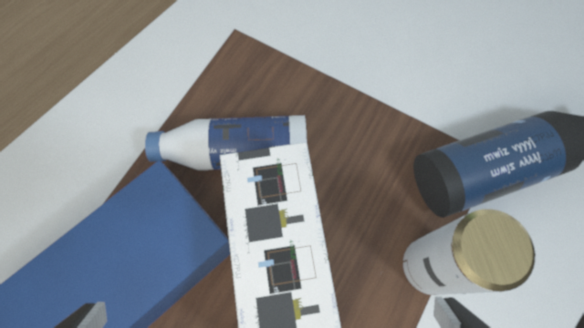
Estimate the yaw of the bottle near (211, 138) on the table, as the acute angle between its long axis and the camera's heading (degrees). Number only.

89

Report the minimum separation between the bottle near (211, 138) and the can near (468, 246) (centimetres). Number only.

12.4

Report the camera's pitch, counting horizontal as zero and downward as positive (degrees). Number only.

71

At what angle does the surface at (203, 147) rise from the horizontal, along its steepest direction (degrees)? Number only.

28

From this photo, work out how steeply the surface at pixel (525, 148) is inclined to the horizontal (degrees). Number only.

2

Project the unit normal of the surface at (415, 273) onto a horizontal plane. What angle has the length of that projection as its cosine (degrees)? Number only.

0

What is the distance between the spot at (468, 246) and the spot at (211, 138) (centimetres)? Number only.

23.4

